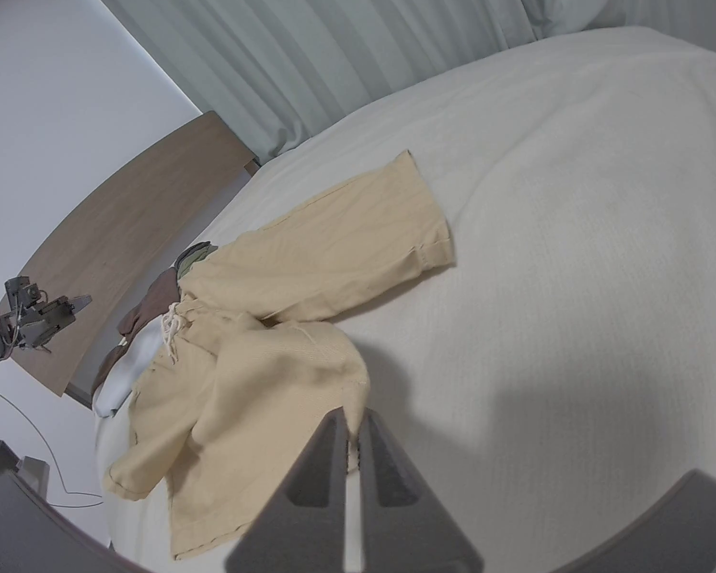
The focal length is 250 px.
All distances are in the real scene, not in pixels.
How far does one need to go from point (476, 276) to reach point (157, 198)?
126.6 cm

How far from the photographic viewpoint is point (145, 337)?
400 millimetres

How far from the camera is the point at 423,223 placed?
0.539 ft

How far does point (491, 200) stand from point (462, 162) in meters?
0.09

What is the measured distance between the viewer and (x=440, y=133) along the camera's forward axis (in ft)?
1.01

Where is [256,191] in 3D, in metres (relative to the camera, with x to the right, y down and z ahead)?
(-0.364, -0.339, 0.813)

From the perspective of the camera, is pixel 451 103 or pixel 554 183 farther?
pixel 451 103

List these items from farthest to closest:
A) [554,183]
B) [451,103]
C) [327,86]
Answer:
[327,86], [451,103], [554,183]

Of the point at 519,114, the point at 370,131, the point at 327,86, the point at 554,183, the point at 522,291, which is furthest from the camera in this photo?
the point at 327,86

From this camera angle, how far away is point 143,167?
816 millimetres

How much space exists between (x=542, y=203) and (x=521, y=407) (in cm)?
12.6

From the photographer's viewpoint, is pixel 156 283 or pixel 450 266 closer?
pixel 450 266

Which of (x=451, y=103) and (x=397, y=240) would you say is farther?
(x=451, y=103)

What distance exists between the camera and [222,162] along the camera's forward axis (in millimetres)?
1127

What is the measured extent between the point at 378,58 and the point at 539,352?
117.0 cm

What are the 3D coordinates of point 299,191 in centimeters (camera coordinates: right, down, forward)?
(-11.9, -19.6, 48.2)

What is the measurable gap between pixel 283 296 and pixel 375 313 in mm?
71

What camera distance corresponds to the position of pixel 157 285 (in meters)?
0.55

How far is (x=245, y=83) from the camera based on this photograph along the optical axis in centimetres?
93.7

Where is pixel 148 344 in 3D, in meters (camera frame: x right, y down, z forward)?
(-0.408, 0.116, 0.386)

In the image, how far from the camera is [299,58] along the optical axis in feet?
2.74

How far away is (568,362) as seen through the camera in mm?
81

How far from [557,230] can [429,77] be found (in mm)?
1071
